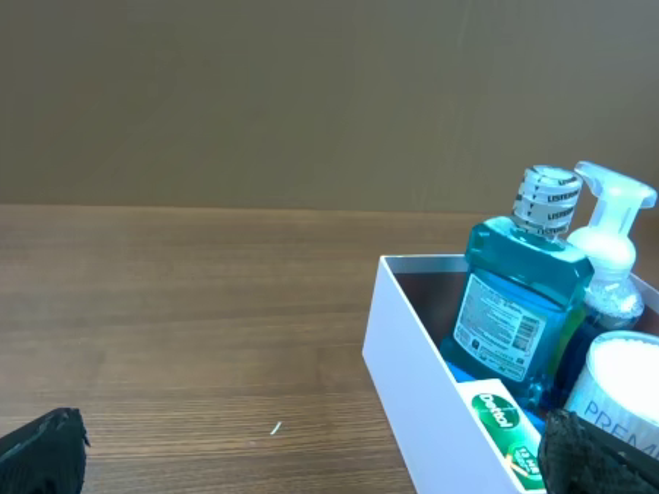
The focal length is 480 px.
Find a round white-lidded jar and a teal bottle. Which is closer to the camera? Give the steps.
Round white-lidded jar: at (653, 393), depth: about 25.7 cm
Teal bottle: at (529, 272), depth: about 28.2 cm
Depths: 25.7 < 28.2
Closer to the camera: round white-lidded jar
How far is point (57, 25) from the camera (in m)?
0.49
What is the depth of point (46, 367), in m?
0.34
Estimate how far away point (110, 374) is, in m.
0.34
